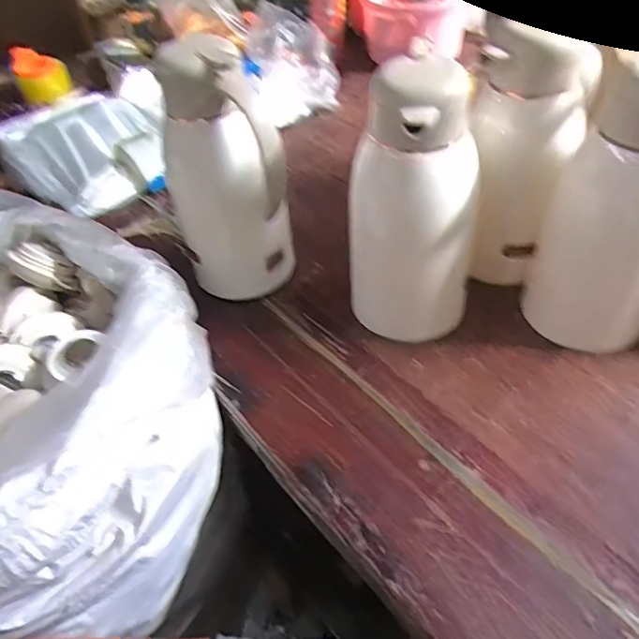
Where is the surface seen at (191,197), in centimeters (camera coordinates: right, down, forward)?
(-14.6, -13.9, 62.6)

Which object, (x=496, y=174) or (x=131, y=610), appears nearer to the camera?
(x=131, y=610)

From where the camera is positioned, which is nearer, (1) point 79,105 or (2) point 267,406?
(2) point 267,406

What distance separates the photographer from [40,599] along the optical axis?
0.436 meters

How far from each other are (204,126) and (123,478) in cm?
36.2

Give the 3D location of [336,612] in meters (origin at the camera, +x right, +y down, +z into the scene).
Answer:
(0.029, 0.494, 0.928)

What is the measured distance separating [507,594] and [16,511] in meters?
0.386

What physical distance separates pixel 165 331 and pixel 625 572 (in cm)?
44.8

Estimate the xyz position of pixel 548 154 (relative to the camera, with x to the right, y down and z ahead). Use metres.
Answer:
(0.241, -0.174, 0.579)

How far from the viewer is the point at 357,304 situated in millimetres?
648

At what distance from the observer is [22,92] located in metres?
1.067

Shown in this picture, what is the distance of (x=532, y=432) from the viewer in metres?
0.548

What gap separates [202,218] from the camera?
0.636m

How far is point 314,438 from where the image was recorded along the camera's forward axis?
0.551m

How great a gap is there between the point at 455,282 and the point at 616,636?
34.5 cm

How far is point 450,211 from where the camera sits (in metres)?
0.533

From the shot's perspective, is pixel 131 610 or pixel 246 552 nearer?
pixel 131 610

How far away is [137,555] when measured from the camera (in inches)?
19.86

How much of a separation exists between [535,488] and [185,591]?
387 mm

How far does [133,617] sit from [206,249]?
0.394 meters

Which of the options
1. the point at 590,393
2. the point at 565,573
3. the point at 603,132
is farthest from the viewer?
the point at 590,393

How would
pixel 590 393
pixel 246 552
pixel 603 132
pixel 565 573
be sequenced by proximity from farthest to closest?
1. pixel 246 552
2. pixel 590 393
3. pixel 603 132
4. pixel 565 573

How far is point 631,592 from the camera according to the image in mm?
443
